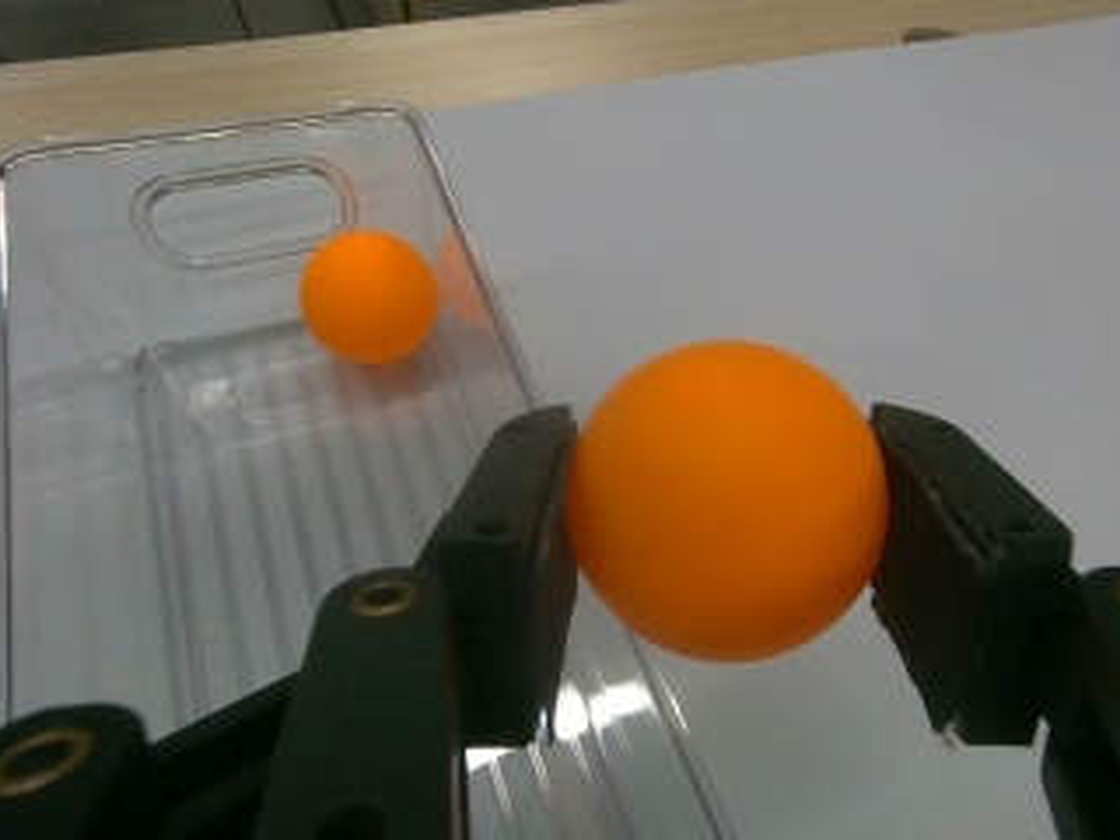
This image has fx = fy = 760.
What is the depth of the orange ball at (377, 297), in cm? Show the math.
Real size ≈ 3.7 cm
Edges: (302, 297), (435, 297)
Size in pixels = 435 - 302 = 133 px
Distance from the camera = focal length * real size / size in pixels = 760 * 3.7 / 133 = 21.1 cm
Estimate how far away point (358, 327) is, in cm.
21.8
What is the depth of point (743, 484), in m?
0.068
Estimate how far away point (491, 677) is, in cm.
7.3
